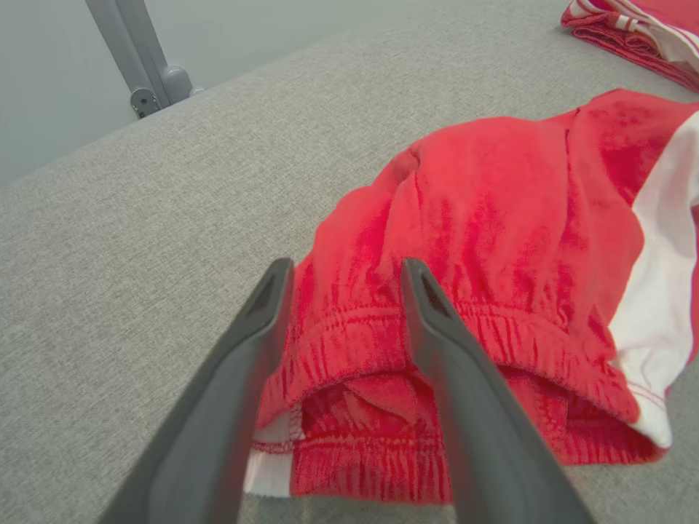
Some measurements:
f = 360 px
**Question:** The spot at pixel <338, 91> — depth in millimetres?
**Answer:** 278 mm.

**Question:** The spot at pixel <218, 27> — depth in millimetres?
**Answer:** 525 mm.

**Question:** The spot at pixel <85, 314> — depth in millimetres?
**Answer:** 167 mm.

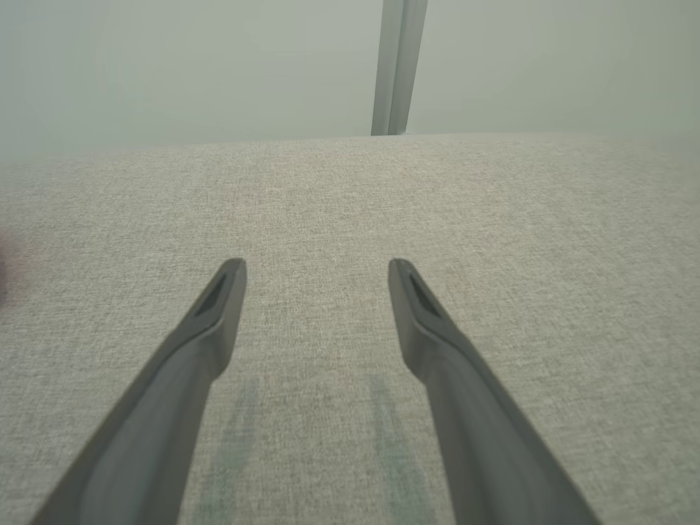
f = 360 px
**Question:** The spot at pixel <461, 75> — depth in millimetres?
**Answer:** 618 mm.

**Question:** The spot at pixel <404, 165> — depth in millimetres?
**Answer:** 277 mm.

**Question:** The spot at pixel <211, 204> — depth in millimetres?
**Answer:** 219 mm.

